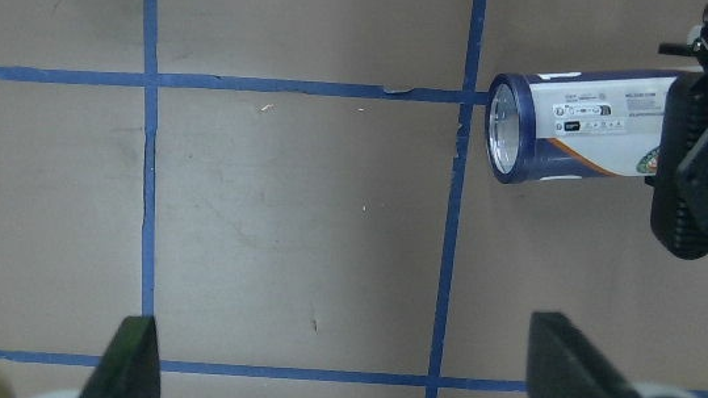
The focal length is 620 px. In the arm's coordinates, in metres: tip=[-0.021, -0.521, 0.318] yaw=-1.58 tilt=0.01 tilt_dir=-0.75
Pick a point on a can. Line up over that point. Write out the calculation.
Can: pixel (560, 125)
Going straight down, the gripper lands at: (319, 144)
Gap right in the image ≈ 0.147 m
Gap up in the image ≈ 0.021 m
Image right, in the arm's axes = (cos(yaw), sin(yaw)) = (cos(-1.58), sin(-1.58)) = (-0.009, -1.000)
Image up, in the arm's axes = (-sin(yaw), cos(yaw)) = (1.000, -0.009)
Move = gap right · image right + gap up · image up = 0.147 · (-0.009, -1.000) + 0.021 · (1.000, -0.009) = (0.020, -0.147) m
New position = tip + move = (-0.021, -0.521) + (0.020, -0.147) = (-0.001, -0.668) m
Length of the move = √(0.020² + (-0.147)²) = 0.148 m
Lined up already (within 0.02 m)? 0.148 ≥ 0.02, so no
